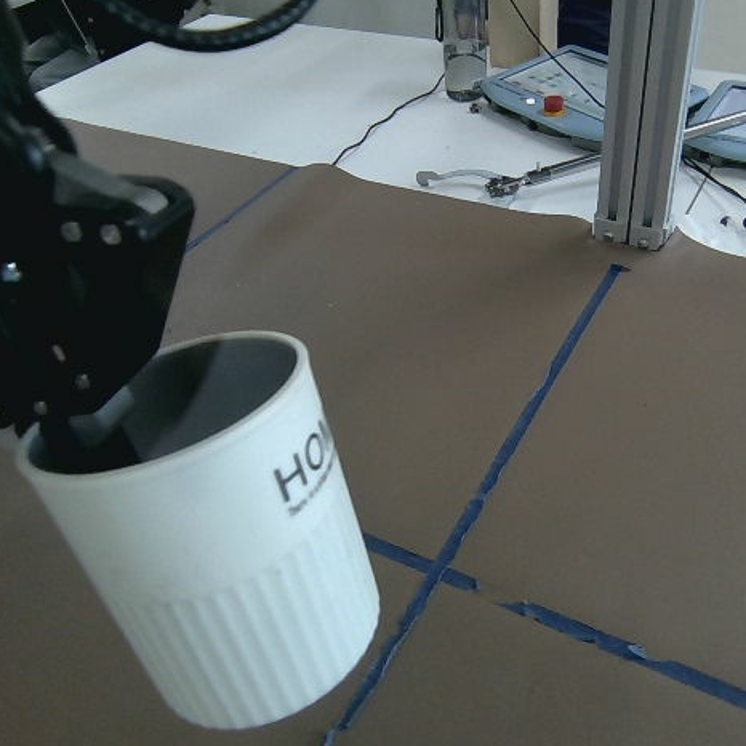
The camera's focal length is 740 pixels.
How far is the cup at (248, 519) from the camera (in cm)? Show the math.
Physical span ≈ 8.1 cm
Endpoints: (106, 605), (340, 464)
Span in the image = √((340 − 106)² + (605 − 464)²) = 273 px
Distance = focal length × physical span / span in the image = 740 × 8.1 / 273 = 22.0 cm
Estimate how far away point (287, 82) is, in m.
1.319
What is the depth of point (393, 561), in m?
0.451
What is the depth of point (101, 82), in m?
1.374
